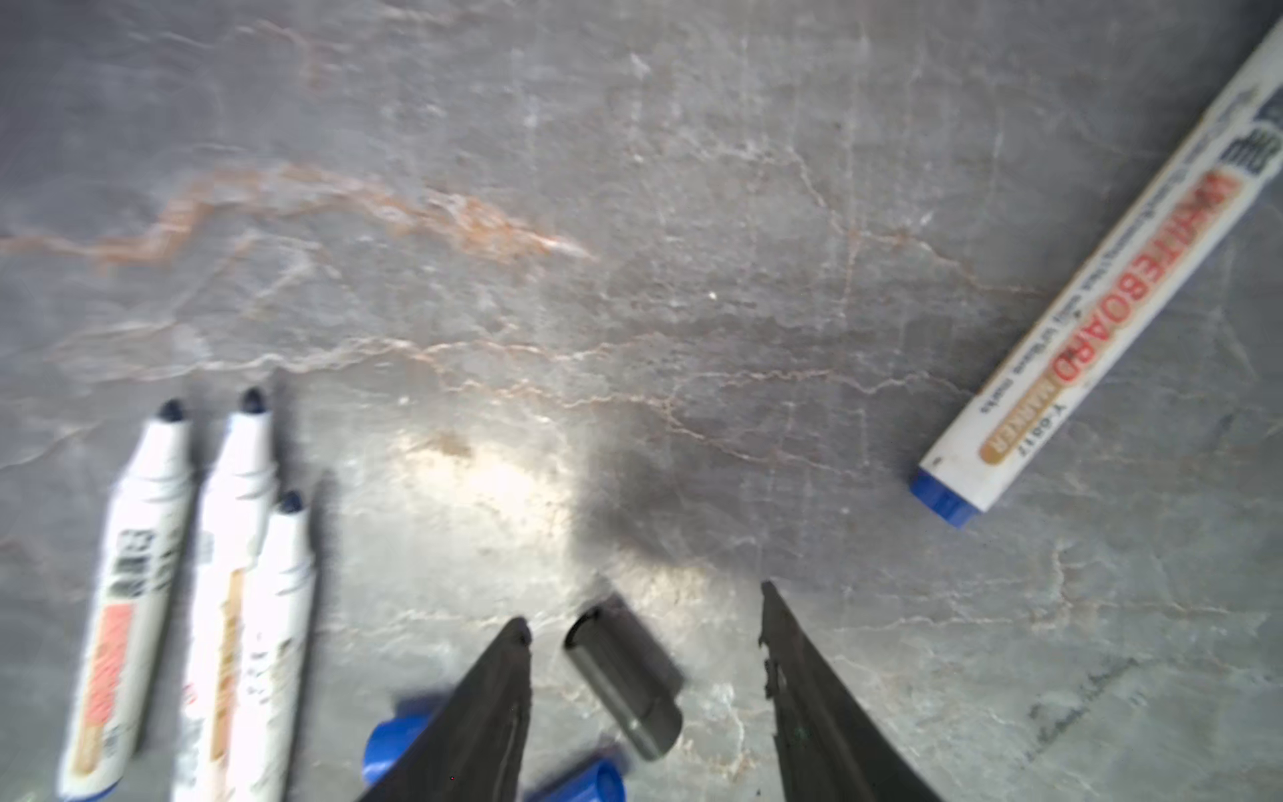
If the black cap at (635,694) started tipping sideways toward the short blue plastic cap at (394,733), which side of the black cap at (635,694), right or left as the camera sees it, would need a brace?
=> left
In the camera view, does sliding the short blue plastic cap at (394,733) away from the black cap at (635,694) mean moving it right or left?
=> left
